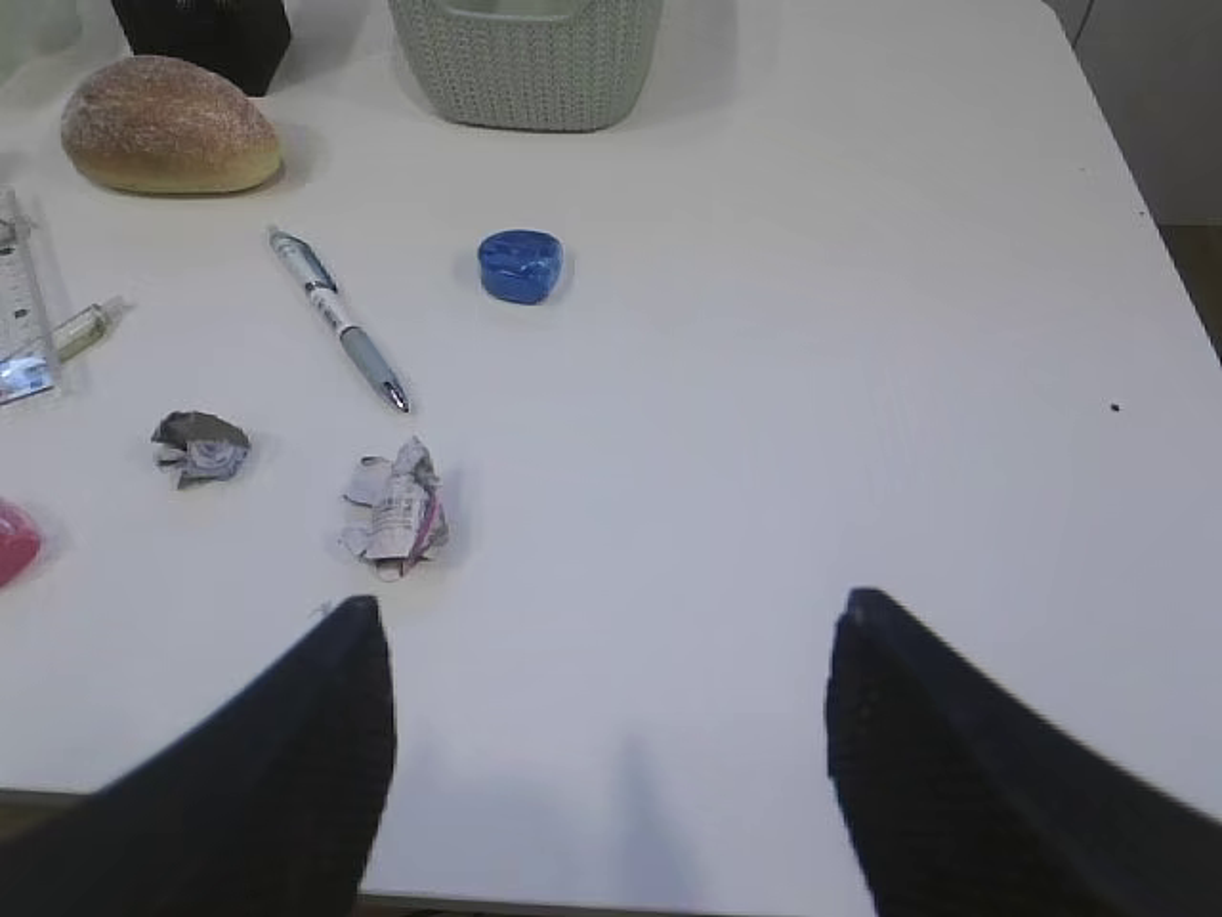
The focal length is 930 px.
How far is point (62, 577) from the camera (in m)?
0.369
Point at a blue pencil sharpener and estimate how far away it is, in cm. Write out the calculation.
Location: (520, 258)
Opposite edges: (482, 266), (562, 266)
Size in pixels = 562 - 482 = 80 px
True size: about 3.9 cm
Distance = focal length * true size / size in pixels = 930 * 3.9 / 80 = 45.3 cm
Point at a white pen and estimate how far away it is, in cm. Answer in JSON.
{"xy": [291, 249], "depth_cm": 47.5}
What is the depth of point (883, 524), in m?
0.386
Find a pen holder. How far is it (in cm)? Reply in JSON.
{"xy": [235, 39], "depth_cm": 54.6}
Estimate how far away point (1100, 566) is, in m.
0.374
